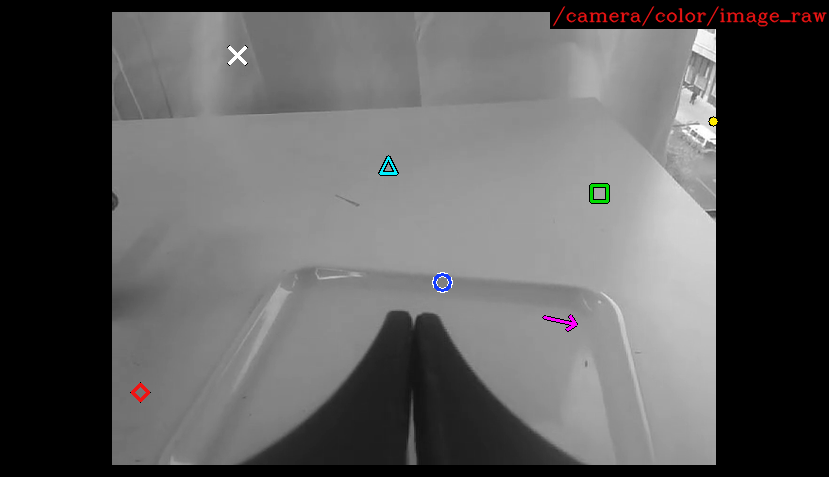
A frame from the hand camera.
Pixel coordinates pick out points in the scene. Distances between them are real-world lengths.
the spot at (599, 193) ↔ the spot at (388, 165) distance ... 24.0 centimetres
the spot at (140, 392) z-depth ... 32.1 centimetres
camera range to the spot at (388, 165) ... 56.4 centimetres
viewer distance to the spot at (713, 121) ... 177.8 centimetres
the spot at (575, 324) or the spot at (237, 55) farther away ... the spot at (237, 55)
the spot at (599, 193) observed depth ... 47.6 centimetres
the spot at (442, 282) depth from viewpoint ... 38.6 centimetres
